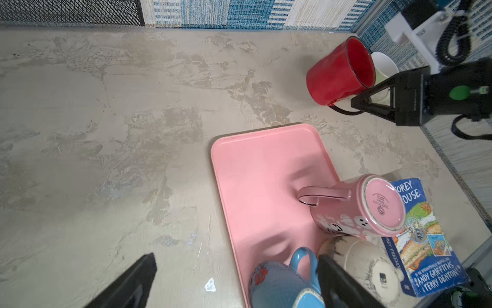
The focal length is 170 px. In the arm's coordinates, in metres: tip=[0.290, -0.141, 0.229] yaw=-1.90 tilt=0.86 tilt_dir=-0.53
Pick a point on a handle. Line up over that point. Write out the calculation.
Handle: pixel (311, 195)
Where the gripper would land: (205, 229)
Gap right in the picture ≈ 0.181 m
Gap up in the picture ≈ 0.050 m
Picture right, in the arm's axes = (cos(yaw), sin(yaw)) = (cos(-1.90), sin(-1.90)) = (-0.323, -0.946)
Picture up, in the arm's axes = (-sin(yaw), cos(yaw)) = (0.946, -0.323)
Move = gap right × picture right + gap up × picture up = 0.181 × (-0.323, -0.946) + 0.050 × (0.946, -0.323) = (-0.011, -0.187) m
Target = tip + move = (0.290, -0.141) + (-0.011, -0.187) = (0.279, -0.328) m
Length of the move = √((-0.011)² + (-0.187)²) = 0.187 m
Lined up already (within 0.02 m)? 0.187 ≥ 0.02, so no
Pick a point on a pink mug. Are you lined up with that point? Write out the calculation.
Pink mug: pixel (359, 208)
Where the gripper would land: (205, 229)
Gap right in the picture ≈ 0.210 m
Gap up in the picture ≈ 0.025 m
Picture right, in the arm's axes = (cos(yaw), sin(yaw)) = (cos(-1.90), sin(-1.90)) = (-0.323, -0.946)
Picture up, in the arm's axes = (-sin(yaw), cos(yaw)) = (0.946, -0.323)
Move = gap right × picture right + gap up × picture up = 0.210 × (-0.323, -0.946) + 0.025 × (0.946, -0.323) = (-0.044, -0.207) m
Target = tip + move = (0.290, -0.141) + (-0.044, -0.207) = (0.246, -0.348) m
Length of the move = √((-0.044)² + (-0.207)²) = 0.212 m
Lined up (within 0.02 m)? 0.212 ≥ 0.02, so no
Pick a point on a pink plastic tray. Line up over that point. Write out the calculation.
Pink plastic tray: pixel (267, 163)
Where the gripper would land: (205, 229)
Gap right in the picture ≈ 0.124 m
Gap up in the picture ≈ 0.117 m
Picture right, in the arm's axes = (cos(yaw), sin(yaw)) = (cos(-1.90), sin(-1.90)) = (-0.323, -0.946)
Picture up, in the arm's axes = (-sin(yaw), cos(yaw)) = (0.946, -0.323)
Move = gap right × picture right + gap up × picture up = 0.124 × (-0.323, -0.946) + 0.117 × (0.946, -0.323) = (0.071, -0.155) m
Target = tip + move = (0.290, -0.141) + (0.071, -0.155) = (0.361, -0.296) m
Length of the move = √(0.071² + (-0.155)²) = 0.170 m
Lined up already (within 0.02 m)? 0.170 ≥ 0.02, so no
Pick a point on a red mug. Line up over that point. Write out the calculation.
Red mug: pixel (342, 75)
Where the gripper would land: (205, 229)
Gap right in the picture ≈ 0.223 m
Gap up in the picture ≈ 0.238 m
Picture right, in the arm's axes = (cos(yaw), sin(yaw)) = (cos(-1.90), sin(-1.90)) = (-0.323, -0.946)
Picture up, in the arm's axes = (-sin(yaw), cos(yaw)) = (0.946, -0.323)
Move = gap right × picture right + gap up × picture up = 0.223 × (-0.323, -0.946) + 0.238 × (0.946, -0.323) = (0.153, -0.288) m
Target = tip + move = (0.290, -0.141) + (0.153, -0.288) = (0.443, -0.429) m
Length of the move = √(0.153² + (-0.288)²) = 0.326 m
Lined up already (within 0.02 m)? 0.326 ≥ 0.02, so no
